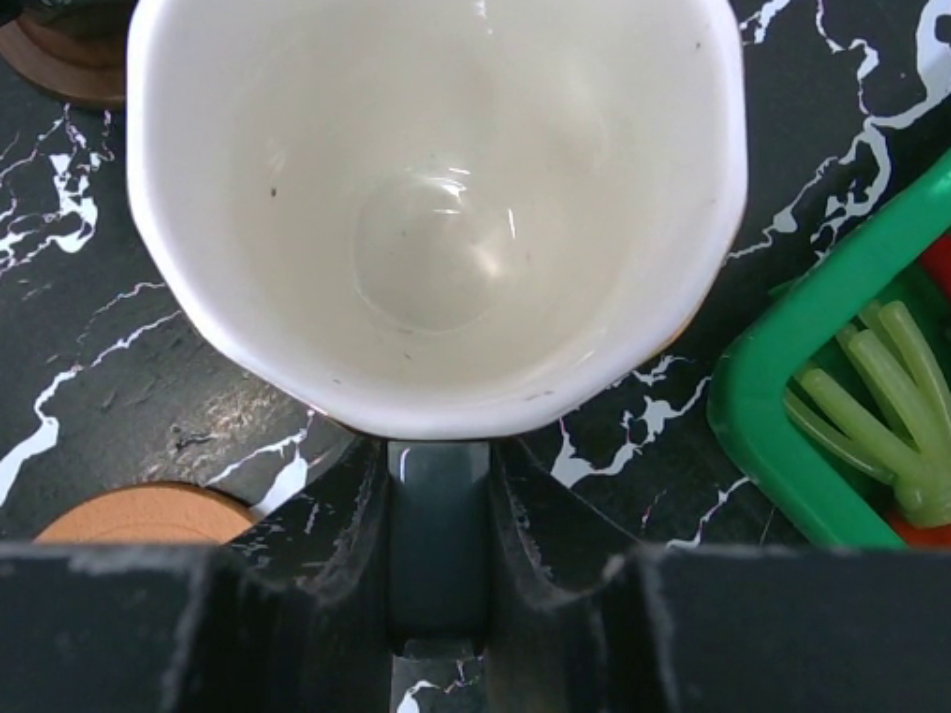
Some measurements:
To sit in the horizontal centre of the image, should the wooden coaster at (156, 513) move right or left? right
Imagine someone sliding the cup over to the wooden coaster at (156, 513). Right or left, in the image? left
Relative to the cup, is the wooden coaster at (156, 513) up or down in the image? down
